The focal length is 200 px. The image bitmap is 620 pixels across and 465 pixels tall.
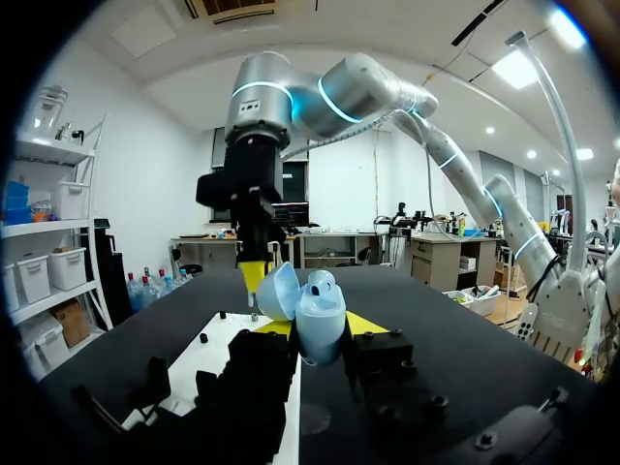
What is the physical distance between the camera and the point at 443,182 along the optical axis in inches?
109.94

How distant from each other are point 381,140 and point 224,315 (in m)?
3.231

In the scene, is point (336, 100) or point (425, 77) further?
point (425, 77)

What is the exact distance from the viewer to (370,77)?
21.2 cm

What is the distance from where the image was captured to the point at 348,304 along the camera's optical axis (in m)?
0.393

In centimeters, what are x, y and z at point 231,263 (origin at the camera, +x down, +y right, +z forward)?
(38.1, -122.8, 263.4)

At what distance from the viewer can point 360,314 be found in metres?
0.349

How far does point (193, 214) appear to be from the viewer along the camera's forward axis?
2.744 metres

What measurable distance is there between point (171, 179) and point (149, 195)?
0.511 m

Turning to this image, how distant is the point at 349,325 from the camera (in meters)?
0.100

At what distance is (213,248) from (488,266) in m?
3.430

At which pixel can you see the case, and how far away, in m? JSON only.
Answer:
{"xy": [320, 321], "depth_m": 0.091}

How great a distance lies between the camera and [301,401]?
0.151m

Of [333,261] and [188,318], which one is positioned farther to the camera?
[333,261]

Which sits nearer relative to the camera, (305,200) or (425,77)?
(425,77)

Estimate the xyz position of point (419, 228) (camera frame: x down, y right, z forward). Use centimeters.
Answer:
(-8.5, 101.6, 189.0)

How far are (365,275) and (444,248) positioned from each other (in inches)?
53.54

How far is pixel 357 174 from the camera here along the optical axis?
2876 millimetres
